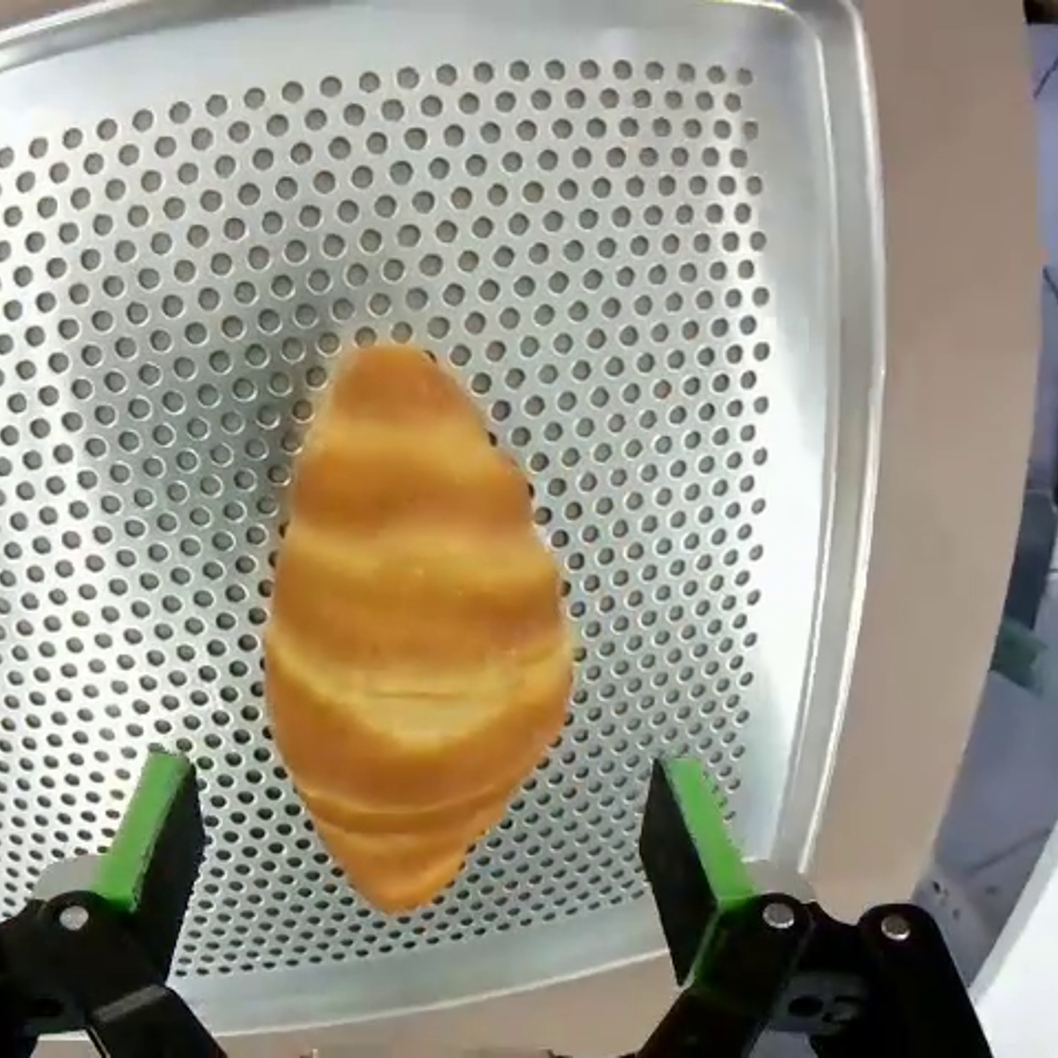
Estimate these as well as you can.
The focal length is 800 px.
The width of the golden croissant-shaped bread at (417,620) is 6.4 centimeters.
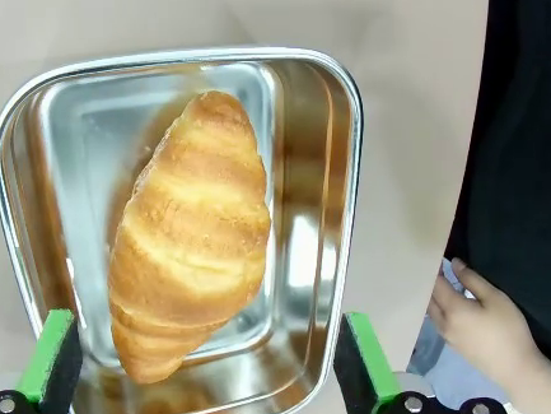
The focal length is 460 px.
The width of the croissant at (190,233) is 6.1 centimeters.
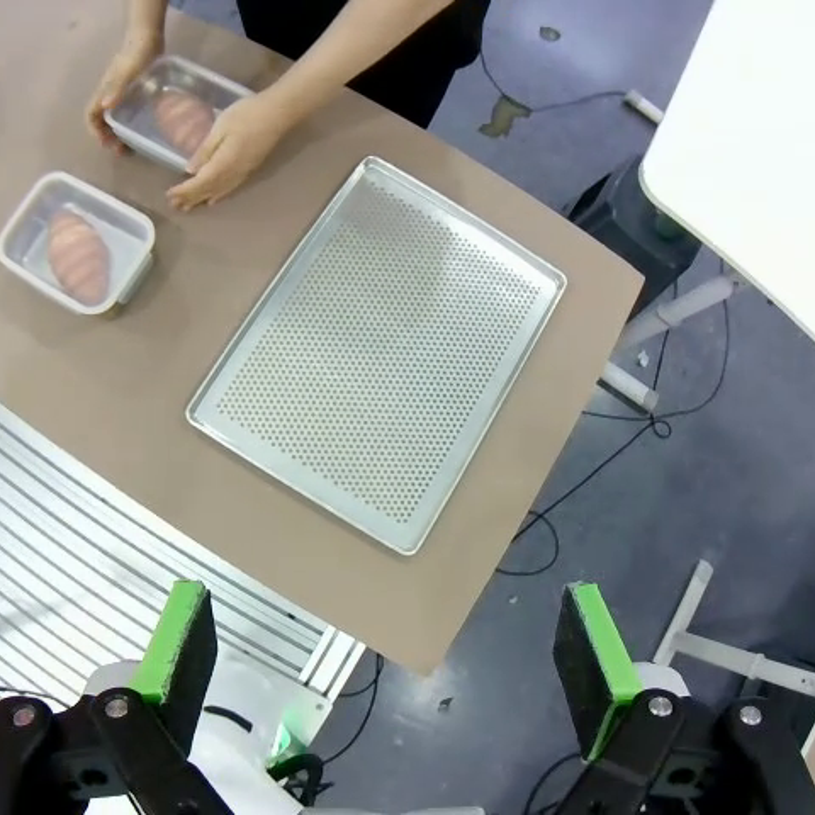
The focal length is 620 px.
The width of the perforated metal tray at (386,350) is 30.9 centimeters.
